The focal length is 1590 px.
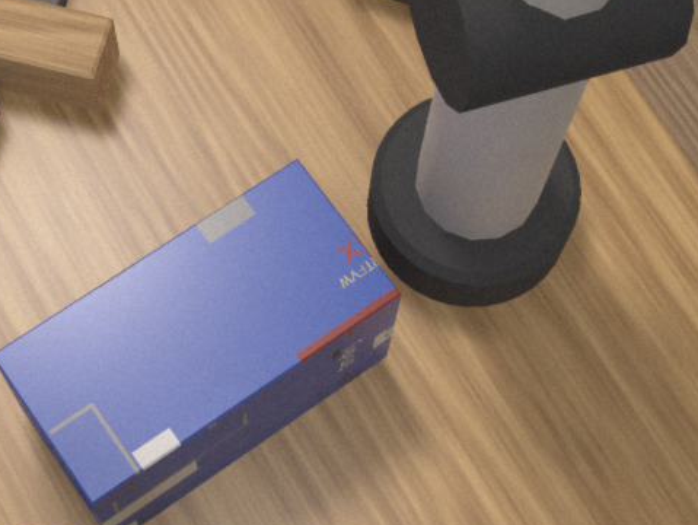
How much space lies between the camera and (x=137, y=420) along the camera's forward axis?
54.6 cm

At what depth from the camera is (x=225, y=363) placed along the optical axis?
1.818ft

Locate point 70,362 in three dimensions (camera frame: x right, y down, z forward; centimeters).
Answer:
(-9.7, 3.5, 55.2)

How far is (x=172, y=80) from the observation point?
678 millimetres

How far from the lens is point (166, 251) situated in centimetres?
56.7

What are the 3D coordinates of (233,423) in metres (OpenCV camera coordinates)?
(-0.041, 0.058, 0.568)

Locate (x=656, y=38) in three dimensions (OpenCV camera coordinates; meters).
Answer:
(0.091, -0.066, 0.470)

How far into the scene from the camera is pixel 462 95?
1.545 feet

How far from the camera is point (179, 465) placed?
1.869ft

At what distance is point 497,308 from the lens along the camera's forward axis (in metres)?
0.650

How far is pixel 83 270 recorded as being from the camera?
64.7 centimetres

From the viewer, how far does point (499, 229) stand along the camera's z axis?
614mm
